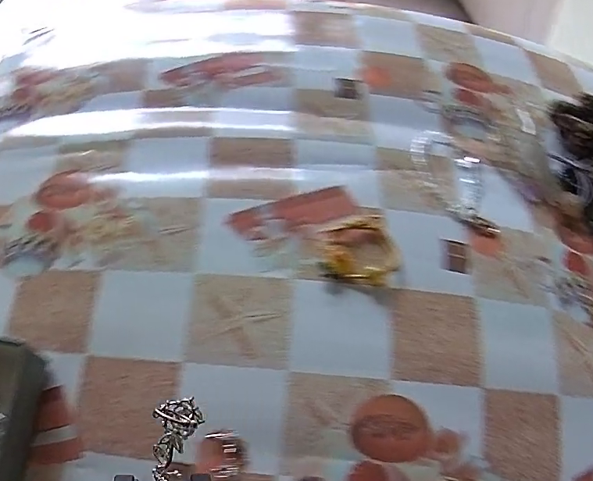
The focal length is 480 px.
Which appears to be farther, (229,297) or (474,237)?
(474,237)

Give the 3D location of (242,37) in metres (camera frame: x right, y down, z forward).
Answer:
(-0.039, -0.202, 0.447)

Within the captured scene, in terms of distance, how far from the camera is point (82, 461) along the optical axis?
0.800 feet

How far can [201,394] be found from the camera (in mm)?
272

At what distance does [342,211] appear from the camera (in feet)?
1.143

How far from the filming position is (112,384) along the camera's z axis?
0.271 meters

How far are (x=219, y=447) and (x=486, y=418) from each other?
0.171 meters

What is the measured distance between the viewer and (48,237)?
328mm

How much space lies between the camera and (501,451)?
0.875 ft

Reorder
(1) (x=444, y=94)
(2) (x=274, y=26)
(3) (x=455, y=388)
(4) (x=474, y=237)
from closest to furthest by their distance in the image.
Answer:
(3) (x=455, y=388), (4) (x=474, y=237), (1) (x=444, y=94), (2) (x=274, y=26)

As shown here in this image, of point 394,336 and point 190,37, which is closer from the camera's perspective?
point 394,336

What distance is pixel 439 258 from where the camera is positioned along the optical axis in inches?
13.16

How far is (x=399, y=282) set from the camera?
1.054ft

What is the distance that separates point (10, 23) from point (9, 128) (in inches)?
60.51

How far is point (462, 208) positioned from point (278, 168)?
0.469 ft

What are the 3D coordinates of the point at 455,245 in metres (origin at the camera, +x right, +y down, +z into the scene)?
(0.117, -0.002, 0.341)

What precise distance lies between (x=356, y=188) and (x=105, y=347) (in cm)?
21.3

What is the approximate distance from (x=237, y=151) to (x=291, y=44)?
148 millimetres

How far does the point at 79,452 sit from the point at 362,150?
30.2cm

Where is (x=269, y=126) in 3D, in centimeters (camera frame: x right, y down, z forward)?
(-1.8, -9.4, 39.0)

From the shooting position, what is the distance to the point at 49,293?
0.303m

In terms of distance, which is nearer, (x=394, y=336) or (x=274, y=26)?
(x=394, y=336)

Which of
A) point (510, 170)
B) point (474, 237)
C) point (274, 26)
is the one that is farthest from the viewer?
point (274, 26)
